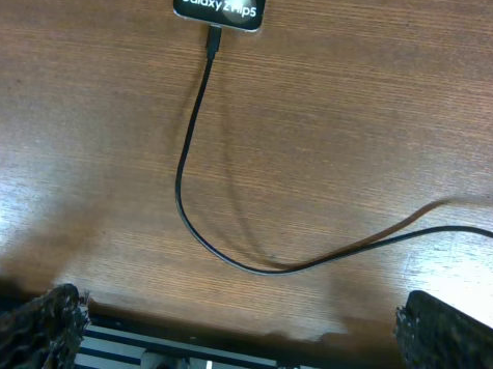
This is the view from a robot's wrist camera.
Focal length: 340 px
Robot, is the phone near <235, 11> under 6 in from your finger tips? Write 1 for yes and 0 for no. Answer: 0
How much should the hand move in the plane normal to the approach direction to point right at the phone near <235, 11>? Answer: left 0.4 in, up 3.3 in
